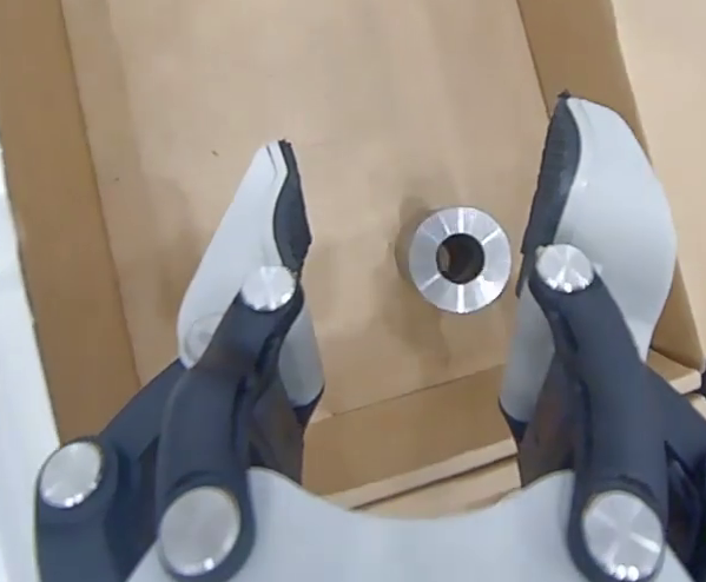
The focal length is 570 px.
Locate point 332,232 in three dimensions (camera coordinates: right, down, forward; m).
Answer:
(-0.010, -0.025, 0.255)

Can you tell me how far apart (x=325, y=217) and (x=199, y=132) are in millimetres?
66

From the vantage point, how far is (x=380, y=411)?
256 millimetres

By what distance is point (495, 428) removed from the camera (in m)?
0.211

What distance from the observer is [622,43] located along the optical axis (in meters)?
0.180

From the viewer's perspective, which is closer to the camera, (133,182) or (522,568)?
(522,568)

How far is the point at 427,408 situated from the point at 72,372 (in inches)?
5.03

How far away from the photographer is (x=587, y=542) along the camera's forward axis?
6.0 cm

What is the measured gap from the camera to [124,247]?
25.4 cm

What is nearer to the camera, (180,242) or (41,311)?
(41,311)

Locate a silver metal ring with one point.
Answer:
(456, 259)

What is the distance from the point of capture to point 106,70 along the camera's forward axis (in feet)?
0.800

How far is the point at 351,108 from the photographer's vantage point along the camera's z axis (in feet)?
0.811

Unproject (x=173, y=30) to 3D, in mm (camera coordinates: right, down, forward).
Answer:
(-82, -113, 242)

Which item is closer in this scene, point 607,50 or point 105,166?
point 607,50

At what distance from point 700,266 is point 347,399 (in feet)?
0.510

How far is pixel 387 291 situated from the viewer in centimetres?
25.9

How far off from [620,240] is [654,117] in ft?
0.400
